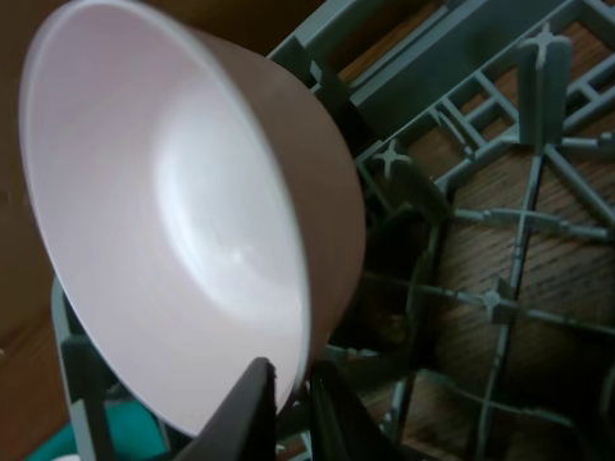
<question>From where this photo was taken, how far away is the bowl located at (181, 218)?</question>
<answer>approx. 6.3 in</answer>
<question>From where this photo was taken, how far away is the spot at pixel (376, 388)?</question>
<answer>approx. 7.9 in</answer>
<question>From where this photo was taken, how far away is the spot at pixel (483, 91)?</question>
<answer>approx. 8.2 in</answer>
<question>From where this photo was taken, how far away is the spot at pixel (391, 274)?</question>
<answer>approx. 8.5 in</answer>
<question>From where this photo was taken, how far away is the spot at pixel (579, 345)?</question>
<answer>approx. 6.8 in</answer>
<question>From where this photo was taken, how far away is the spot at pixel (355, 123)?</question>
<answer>approx. 7.6 in</answer>
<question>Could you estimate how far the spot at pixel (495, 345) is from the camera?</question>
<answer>approx. 7.3 in</answer>
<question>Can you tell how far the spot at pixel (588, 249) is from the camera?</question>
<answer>approx. 7.0 in</answer>
